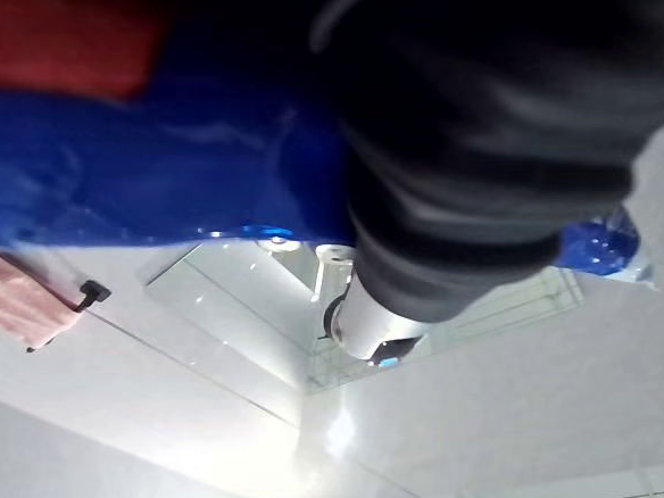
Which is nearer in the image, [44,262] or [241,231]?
[241,231]

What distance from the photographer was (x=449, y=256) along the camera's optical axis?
2.40 inches

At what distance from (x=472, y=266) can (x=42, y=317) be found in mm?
1002

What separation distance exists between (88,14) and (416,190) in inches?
2.19

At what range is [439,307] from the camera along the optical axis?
0.073 metres

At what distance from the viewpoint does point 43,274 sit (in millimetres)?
794

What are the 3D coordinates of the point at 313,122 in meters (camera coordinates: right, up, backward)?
(-0.003, 0.023, -0.063)

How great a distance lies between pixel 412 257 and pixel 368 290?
0.018 m

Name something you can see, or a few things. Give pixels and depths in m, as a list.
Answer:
- blue tube [130,166]: 0.060 m

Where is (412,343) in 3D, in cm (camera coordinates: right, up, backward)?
(2.4, -2.8, -10.1)

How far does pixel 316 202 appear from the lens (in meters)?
0.068

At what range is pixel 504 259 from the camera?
2.44 inches

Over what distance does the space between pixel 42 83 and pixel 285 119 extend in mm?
38

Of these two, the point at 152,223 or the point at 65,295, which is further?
the point at 65,295

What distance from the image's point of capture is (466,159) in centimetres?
5.1

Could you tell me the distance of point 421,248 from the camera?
61 mm

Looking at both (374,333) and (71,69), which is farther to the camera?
(374,333)

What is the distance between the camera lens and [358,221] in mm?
64
